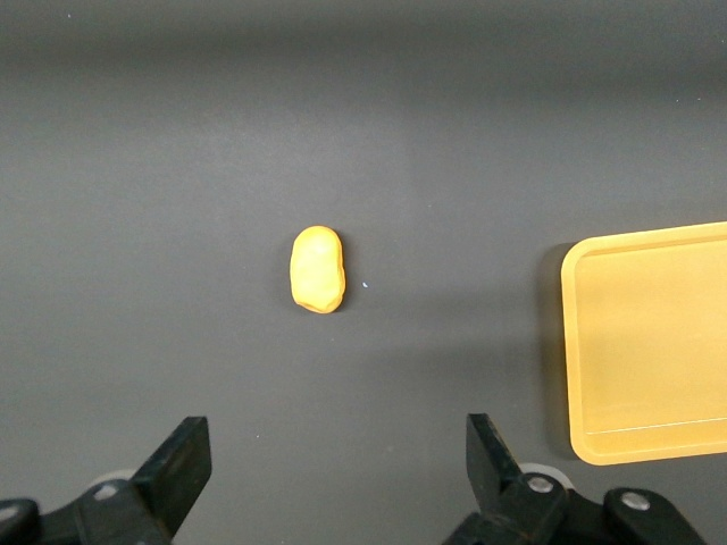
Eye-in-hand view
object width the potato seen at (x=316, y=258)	2.2 in
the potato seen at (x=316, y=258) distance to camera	17.5 in
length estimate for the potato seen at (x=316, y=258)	3.5 in
